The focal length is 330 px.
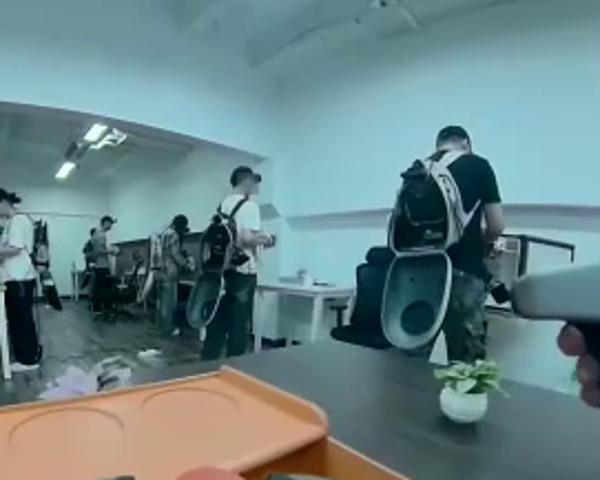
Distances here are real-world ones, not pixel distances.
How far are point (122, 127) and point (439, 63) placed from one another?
272.9 cm

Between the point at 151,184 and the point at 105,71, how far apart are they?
3.185m

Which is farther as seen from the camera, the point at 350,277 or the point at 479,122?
the point at 350,277

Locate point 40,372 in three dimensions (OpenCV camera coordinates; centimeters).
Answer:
(-208.9, 103.5, 202.8)

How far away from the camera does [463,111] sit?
8.906 ft

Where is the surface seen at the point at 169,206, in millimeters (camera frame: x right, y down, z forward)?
(-2090, -603, 5243)

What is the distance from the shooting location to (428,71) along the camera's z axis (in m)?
2.882

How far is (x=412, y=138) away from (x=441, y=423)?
2.898 meters

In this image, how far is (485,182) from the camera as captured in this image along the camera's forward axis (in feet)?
4.892

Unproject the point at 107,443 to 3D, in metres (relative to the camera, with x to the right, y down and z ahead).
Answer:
(-0.120, 0.131, 0.164)

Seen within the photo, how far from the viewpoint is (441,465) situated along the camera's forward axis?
308 mm

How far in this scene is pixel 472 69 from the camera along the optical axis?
2.657 metres

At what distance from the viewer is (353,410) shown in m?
0.449

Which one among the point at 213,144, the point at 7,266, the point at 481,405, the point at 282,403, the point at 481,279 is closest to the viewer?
the point at 282,403

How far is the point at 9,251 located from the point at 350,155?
311.5cm

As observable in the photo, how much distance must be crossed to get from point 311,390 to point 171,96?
3.075 metres

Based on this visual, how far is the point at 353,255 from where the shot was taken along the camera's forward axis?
3.385 meters

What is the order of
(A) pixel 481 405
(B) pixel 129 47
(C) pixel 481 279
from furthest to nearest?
(B) pixel 129 47
(C) pixel 481 279
(A) pixel 481 405

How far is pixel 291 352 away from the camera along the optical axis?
761mm

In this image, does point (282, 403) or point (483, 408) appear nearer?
point (282, 403)

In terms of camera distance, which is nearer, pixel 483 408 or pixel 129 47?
pixel 483 408

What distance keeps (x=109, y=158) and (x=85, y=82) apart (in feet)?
10.189

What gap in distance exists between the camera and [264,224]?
13.313 feet
